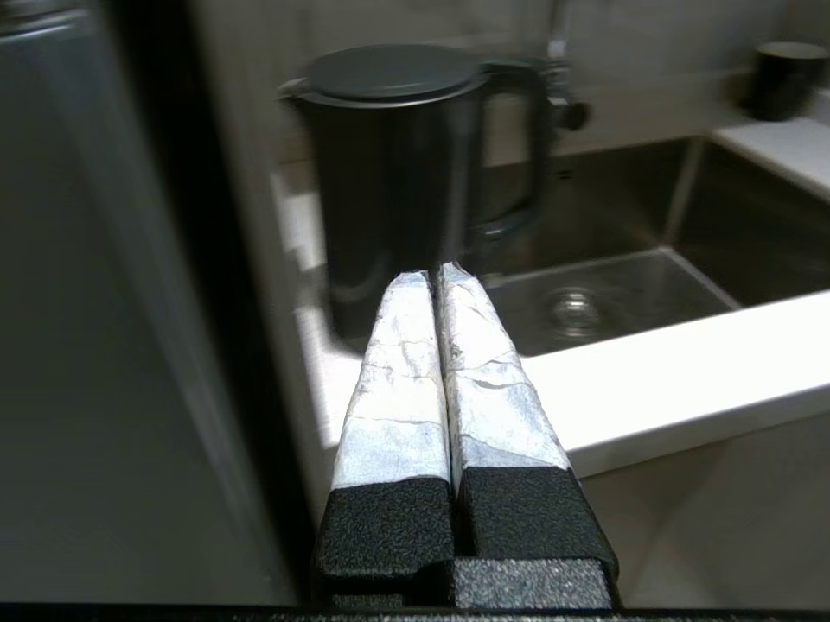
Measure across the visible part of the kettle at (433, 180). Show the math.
Actual size ≈ 18.7 cm
Opposite edges: (320, 206), (547, 155)
Size in pixels = √((547 − 320)² + (206 − 155)²) = 233 px
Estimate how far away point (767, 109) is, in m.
0.856
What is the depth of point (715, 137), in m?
0.850
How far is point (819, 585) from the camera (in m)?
0.814
